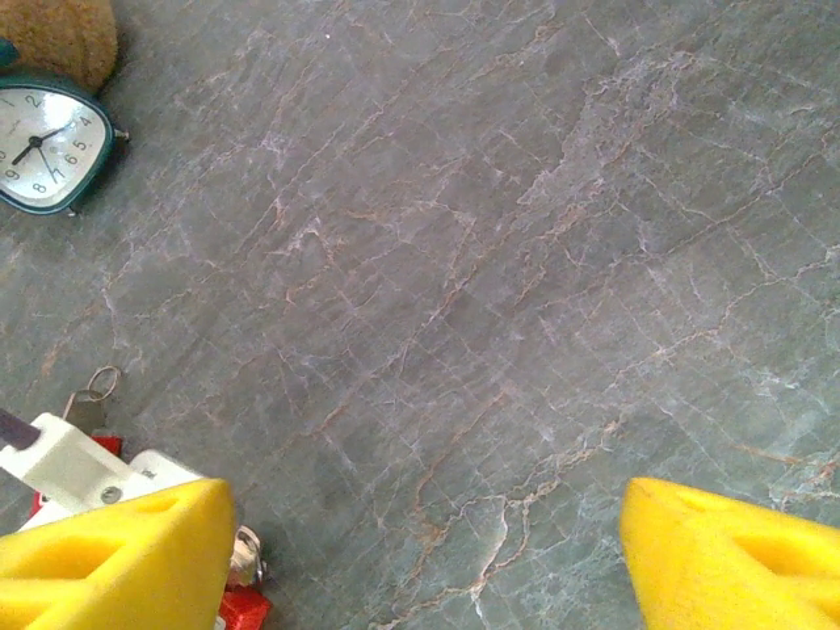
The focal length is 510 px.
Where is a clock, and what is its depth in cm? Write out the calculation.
Pixel: (59, 134)
Edge pixels: (63, 79), (63, 210)
Span in the image = 210 - 79 = 131 px
Actual span ≈ 8.2 cm
Distance from the camera = focal length · actual span / span in the image = 510 · 8.2 / 131 = 31.9 cm
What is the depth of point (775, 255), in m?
0.190
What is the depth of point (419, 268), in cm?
24.6
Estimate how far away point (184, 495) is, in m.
0.082
